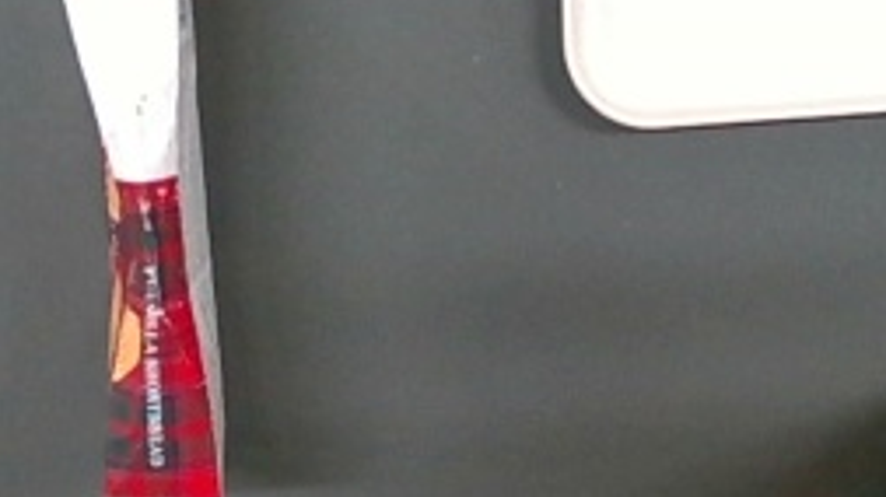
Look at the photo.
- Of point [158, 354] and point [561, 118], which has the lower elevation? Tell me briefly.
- The one that's lower is point [561, 118].
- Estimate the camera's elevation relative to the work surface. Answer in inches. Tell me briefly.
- The lens's height over the work surface is 21.2 inches.
